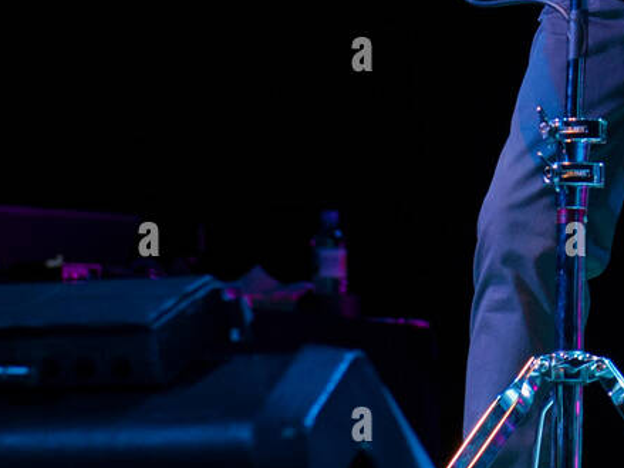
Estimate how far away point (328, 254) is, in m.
4.27
